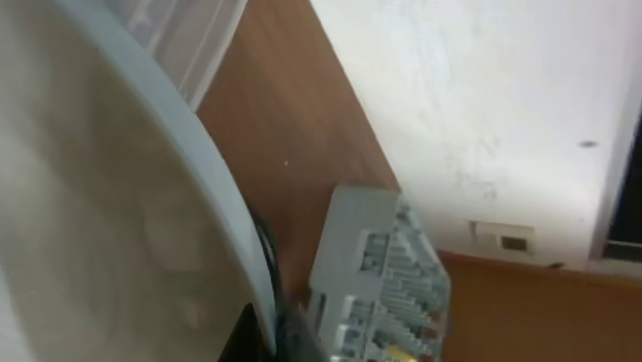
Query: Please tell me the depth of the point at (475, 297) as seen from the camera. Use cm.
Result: Measured from the camera, the point at (475, 297) is 114.9 cm away.
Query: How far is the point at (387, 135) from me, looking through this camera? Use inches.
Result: The point at (387, 135) has a depth from the camera of 33.3 in.
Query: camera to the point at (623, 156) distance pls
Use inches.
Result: The camera is separated from the point at (623, 156) by 29.1 in.
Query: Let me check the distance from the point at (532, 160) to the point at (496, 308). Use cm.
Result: A straight line from the point at (532, 160) to the point at (496, 308) would be 46.1 cm long.
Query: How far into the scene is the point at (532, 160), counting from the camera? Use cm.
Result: The range from the camera to the point at (532, 160) is 80.1 cm.
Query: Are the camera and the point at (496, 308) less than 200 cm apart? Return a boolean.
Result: True
